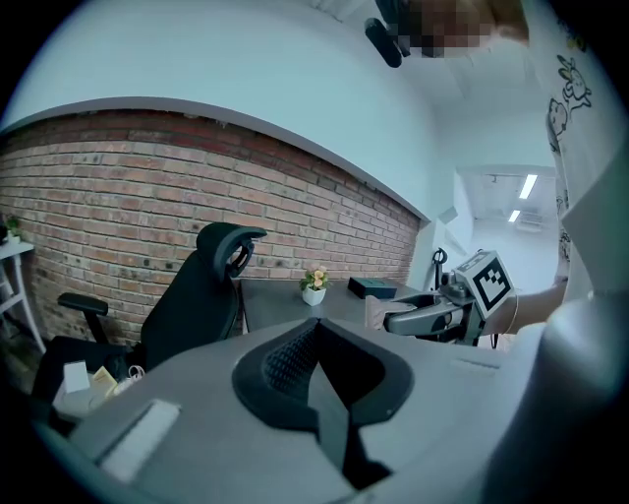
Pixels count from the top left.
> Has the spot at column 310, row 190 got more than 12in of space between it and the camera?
yep
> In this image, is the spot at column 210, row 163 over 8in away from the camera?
yep
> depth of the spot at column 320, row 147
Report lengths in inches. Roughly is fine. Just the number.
23
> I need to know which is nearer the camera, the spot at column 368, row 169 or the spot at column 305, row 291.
spot at column 305, row 291
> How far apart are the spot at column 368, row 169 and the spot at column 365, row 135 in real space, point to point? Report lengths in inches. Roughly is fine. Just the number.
8
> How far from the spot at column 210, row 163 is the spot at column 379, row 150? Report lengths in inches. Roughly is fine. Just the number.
35
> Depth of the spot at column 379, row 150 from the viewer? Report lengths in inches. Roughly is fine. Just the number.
30
